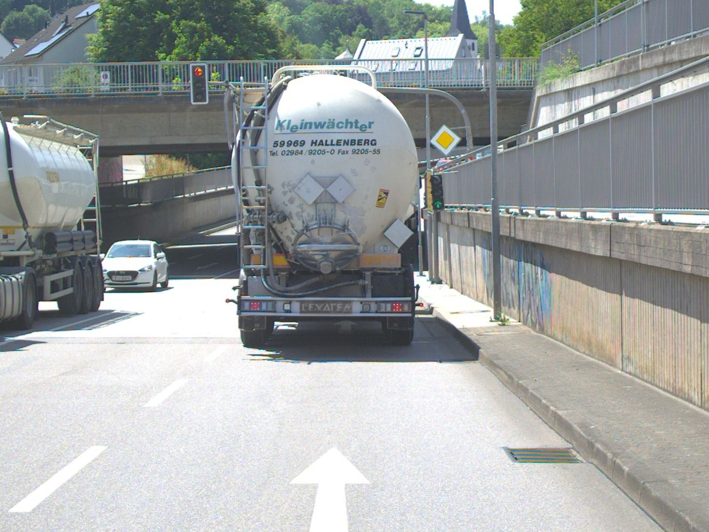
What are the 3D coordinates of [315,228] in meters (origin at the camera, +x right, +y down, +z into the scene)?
(-0.51, -0.48, 21.67)

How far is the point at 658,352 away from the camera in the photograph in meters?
15.6

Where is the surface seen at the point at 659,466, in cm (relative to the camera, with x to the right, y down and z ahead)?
(187, 123, 1022)

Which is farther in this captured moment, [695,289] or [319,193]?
[319,193]

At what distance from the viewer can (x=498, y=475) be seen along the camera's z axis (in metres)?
11.1

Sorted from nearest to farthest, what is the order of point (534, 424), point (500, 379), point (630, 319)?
point (534, 424), point (630, 319), point (500, 379)

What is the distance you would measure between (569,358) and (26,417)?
720 centimetres

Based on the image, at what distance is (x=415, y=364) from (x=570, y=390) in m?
5.51

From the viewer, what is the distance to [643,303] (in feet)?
53.3

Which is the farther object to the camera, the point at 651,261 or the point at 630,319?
the point at 630,319

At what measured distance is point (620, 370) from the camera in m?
17.3

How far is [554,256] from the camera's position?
23.9 metres

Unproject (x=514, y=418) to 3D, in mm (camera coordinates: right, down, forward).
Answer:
(1390, 1314, 14450)

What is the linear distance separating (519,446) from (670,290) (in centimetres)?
308

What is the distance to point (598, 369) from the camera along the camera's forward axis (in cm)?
1753

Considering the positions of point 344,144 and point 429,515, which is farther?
point 344,144

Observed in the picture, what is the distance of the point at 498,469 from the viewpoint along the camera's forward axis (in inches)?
440

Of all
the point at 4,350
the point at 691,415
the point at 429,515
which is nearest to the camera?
the point at 429,515

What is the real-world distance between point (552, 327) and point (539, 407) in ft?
29.7

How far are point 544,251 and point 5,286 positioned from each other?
8352mm

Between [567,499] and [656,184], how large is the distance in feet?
21.7

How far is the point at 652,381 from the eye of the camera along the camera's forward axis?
620 inches

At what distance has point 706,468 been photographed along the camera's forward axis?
395 inches
